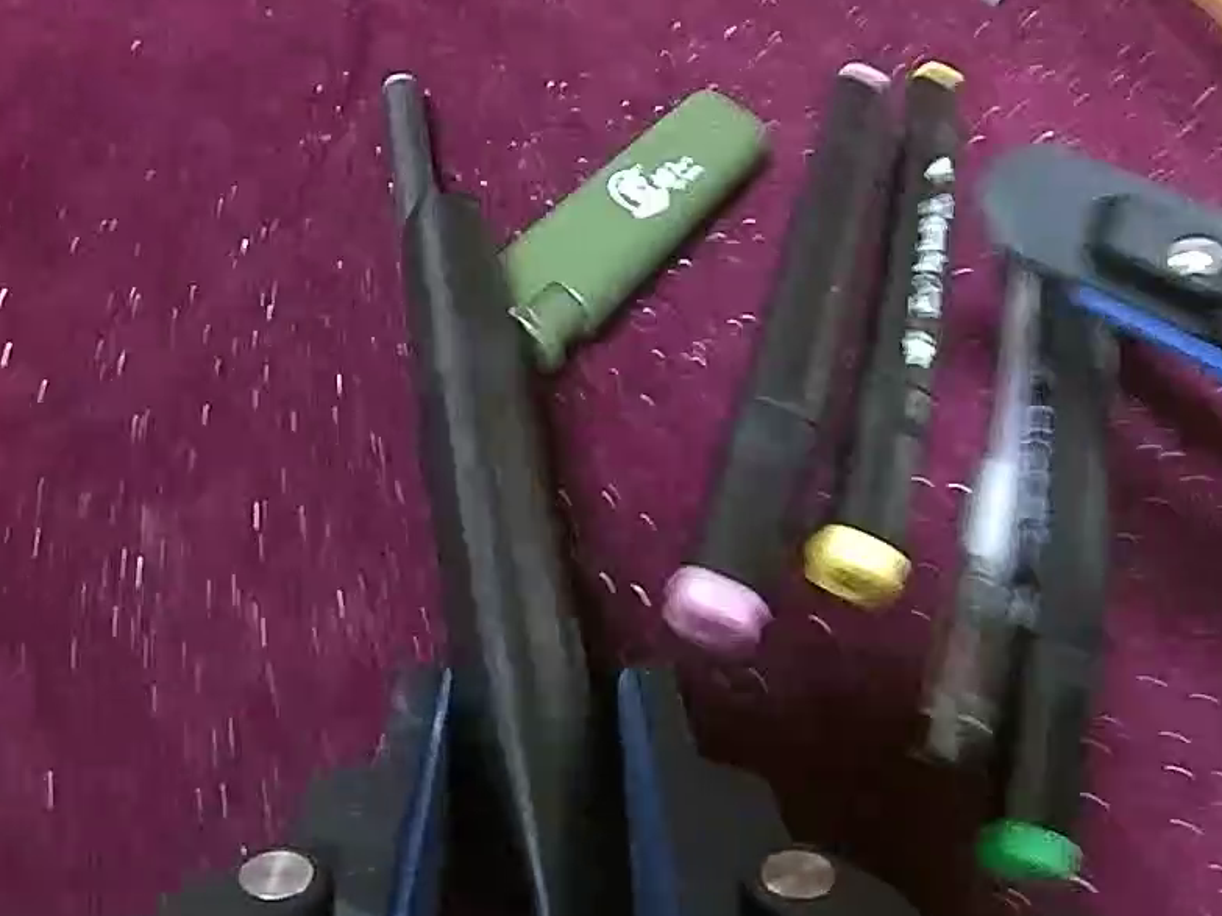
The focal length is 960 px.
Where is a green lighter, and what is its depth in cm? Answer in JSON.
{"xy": [637, 225], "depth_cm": 17.0}
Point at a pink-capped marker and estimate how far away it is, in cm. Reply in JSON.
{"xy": [785, 373], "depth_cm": 15.4}
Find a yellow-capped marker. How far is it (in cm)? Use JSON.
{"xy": [902, 342], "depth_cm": 16.5}
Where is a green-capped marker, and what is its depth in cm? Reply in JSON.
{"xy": [1051, 607], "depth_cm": 14.4}
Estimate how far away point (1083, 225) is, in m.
0.121
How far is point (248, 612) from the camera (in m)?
0.137
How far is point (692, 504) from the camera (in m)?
0.158
